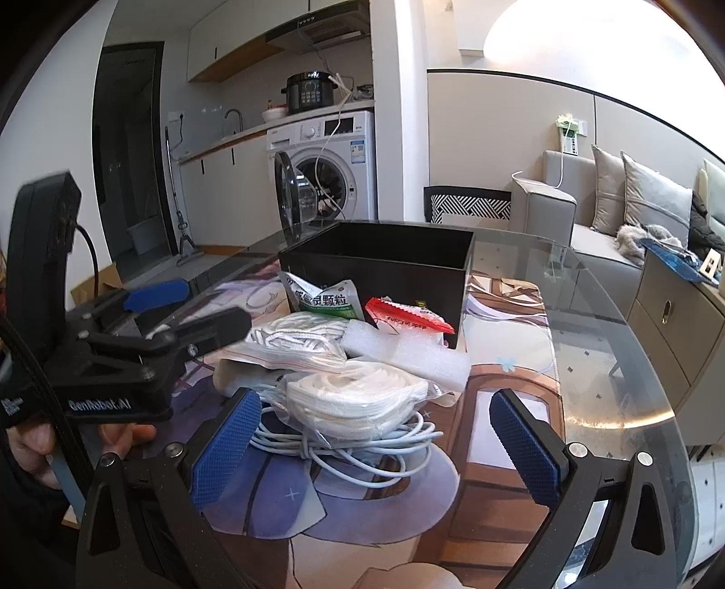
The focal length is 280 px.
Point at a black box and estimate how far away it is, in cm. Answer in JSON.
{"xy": [413, 264], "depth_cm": 20.4}
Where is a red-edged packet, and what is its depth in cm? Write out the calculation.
Location: (391, 317)
Edges: (366, 311), (454, 332)
Apparent span = sqrt((454 - 366)**2 + (332 - 311)**2) = 90 px
True span ~ 6.5 cm
Depth = focal length * true span / apparent span = 280 * 6.5 / 90 = 20.2 cm
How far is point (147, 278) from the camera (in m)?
1.687
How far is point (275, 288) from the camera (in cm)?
36.0
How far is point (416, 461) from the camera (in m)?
0.149
